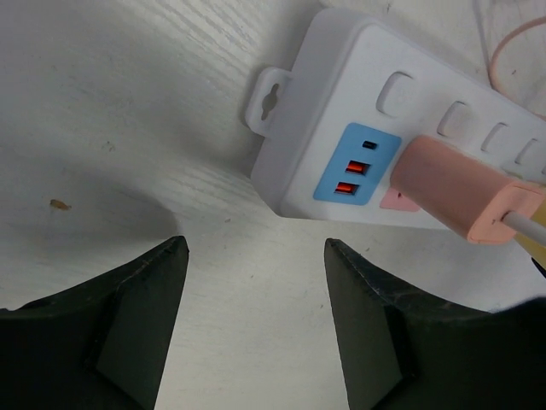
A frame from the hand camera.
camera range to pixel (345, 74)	112mm
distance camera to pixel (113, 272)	100mm
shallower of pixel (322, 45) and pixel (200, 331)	pixel (322, 45)
